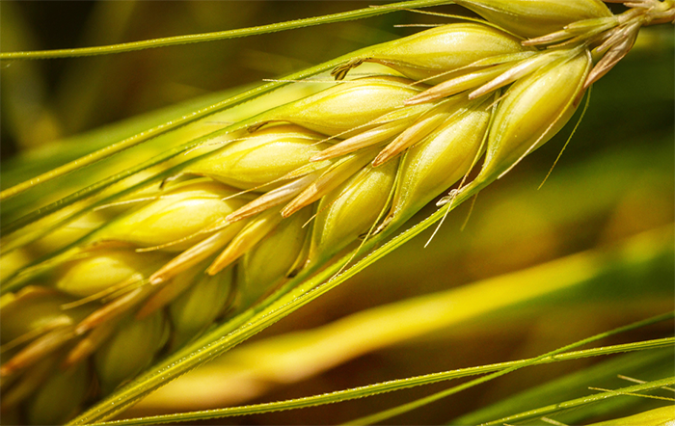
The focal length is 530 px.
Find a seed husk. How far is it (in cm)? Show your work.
Position in the image: (440, 51)
Endpoints: (334, 70), (519, 39)
Size in pixels = √((519 - 334)² + (70 - 39)²) = 188 px
Physical size ≈ 1.1 cm
Depth = focal length × physical size / size in pixels = 530 × 1.1 / 188 = 3.1 cm
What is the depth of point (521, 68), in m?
0.028
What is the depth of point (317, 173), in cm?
3.1
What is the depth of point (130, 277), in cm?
3.4
